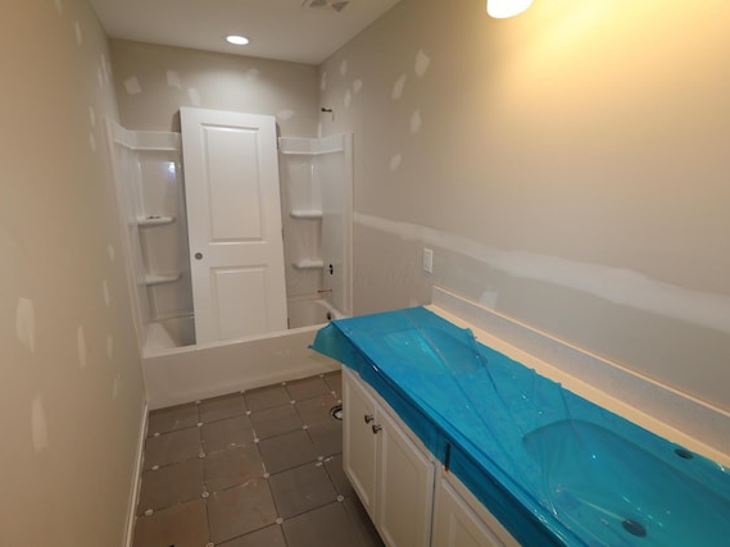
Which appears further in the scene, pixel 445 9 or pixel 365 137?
pixel 365 137

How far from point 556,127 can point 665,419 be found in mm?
926

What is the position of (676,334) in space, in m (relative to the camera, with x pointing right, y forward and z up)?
(0.81, 0.94, -0.16)

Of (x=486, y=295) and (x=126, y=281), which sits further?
(x=126, y=281)

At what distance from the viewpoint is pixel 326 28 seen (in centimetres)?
226

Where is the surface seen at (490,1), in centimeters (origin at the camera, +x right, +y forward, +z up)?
(40, 113, 86)

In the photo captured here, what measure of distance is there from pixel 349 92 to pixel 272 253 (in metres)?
1.34

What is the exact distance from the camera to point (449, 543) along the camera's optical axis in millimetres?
1006

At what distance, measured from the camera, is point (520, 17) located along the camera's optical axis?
1.26 metres

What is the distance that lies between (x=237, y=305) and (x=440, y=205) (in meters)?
1.86

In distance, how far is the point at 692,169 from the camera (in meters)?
0.89

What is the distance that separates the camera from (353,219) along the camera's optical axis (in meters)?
2.63

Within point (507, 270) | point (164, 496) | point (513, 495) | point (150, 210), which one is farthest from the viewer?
point (150, 210)

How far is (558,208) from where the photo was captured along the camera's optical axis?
1213mm

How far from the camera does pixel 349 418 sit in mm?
1599

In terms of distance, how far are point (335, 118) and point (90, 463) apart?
2555 mm

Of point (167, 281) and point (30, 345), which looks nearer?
point (30, 345)

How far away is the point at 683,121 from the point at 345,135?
2066 millimetres

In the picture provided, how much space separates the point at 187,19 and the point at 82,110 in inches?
43.3

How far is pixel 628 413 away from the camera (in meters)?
1.03

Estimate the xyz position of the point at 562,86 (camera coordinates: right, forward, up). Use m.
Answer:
(0.64, 1.16, 0.60)

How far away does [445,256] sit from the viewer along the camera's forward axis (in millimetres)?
1754

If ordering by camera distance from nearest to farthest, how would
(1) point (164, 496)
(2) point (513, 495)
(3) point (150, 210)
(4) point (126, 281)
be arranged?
(2) point (513, 495)
(1) point (164, 496)
(4) point (126, 281)
(3) point (150, 210)
